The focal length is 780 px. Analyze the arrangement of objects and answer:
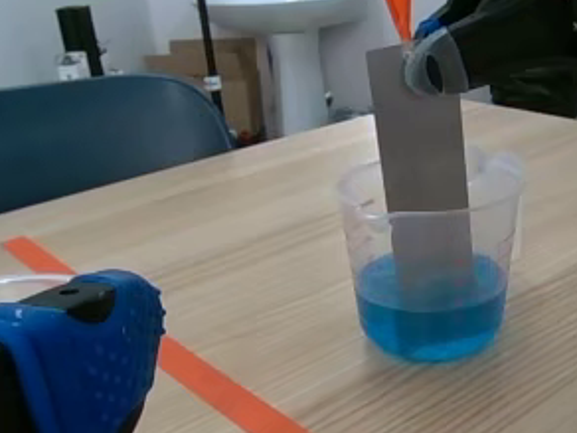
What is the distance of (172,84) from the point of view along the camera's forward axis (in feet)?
2.644

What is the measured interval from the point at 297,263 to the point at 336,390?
6.23 inches

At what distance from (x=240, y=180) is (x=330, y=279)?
22.9 centimetres

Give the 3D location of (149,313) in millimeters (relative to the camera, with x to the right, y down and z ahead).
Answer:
(-19, 14, 112)

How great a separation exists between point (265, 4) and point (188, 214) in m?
2.166

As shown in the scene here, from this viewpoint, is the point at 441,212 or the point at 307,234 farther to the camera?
the point at 307,234

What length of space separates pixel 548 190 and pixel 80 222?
0.369 metres

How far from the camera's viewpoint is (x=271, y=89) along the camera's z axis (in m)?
2.986

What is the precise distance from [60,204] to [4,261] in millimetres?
117

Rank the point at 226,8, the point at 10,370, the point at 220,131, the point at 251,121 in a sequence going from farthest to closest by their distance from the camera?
the point at 251,121 > the point at 226,8 > the point at 220,131 > the point at 10,370

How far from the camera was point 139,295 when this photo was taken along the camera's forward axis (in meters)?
0.110

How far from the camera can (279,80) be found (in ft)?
9.519

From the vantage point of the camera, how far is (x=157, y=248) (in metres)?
0.566

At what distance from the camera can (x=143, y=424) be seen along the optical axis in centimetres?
36.0

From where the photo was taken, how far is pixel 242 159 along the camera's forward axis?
2.489 ft

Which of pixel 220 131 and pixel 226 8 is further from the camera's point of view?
pixel 226 8

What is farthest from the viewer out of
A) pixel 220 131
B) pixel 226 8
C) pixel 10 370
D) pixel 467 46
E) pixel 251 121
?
pixel 251 121

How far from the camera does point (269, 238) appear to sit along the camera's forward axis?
0.565 metres

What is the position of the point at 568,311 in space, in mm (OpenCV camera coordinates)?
(157, 53, 421)

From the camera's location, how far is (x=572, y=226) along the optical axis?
0.536 metres

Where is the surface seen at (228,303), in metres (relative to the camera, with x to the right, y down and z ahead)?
(-0.035, 0.053, 0.473)

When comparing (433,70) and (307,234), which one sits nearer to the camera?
(433,70)

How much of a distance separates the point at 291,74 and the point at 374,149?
2157 millimetres
